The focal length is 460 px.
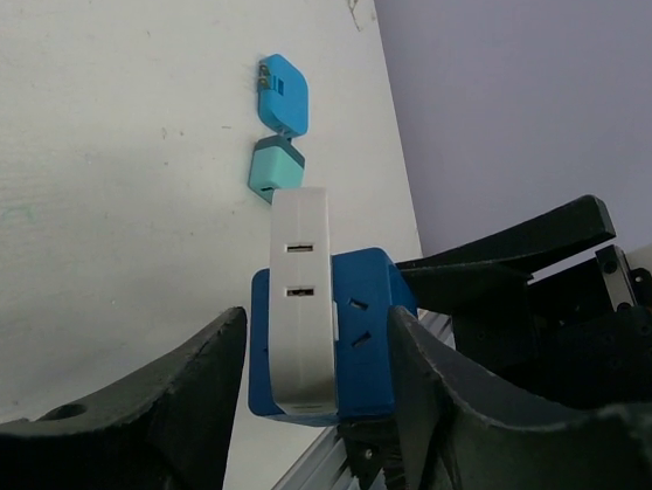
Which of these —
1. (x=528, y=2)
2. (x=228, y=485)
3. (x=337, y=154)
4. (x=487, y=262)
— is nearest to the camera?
(x=487, y=262)

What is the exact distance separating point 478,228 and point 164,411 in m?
0.70

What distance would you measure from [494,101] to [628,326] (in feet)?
1.87

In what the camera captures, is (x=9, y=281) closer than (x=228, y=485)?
Yes

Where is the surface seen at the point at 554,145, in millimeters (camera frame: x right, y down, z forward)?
(333, -145, 646)

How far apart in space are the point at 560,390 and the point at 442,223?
56.8 cm

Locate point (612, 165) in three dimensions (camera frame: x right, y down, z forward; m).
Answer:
(0.402, -0.111, 0.616)

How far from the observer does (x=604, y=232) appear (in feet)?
0.61

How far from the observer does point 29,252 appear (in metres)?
0.22

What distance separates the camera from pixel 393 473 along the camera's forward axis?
494 millimetres

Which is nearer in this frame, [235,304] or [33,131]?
[33,131]

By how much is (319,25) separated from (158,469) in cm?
51.5

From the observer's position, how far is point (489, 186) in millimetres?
700

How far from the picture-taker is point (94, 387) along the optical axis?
0.24 meters

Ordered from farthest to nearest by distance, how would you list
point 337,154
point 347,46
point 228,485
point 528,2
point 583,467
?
point 528,2 > point 347,46 > point 337,154 > point 228,485 > point 583,467

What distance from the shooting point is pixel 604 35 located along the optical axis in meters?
0.59

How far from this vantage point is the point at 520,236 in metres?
0.21

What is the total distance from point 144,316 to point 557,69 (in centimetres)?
63.3

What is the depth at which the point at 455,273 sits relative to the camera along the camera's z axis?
0.693 feet

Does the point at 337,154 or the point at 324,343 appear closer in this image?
the point at 324,343

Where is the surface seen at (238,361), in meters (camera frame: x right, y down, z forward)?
(-0.026, 0.035, 0.136)

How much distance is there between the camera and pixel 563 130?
637 mm

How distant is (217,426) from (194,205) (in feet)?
0.73
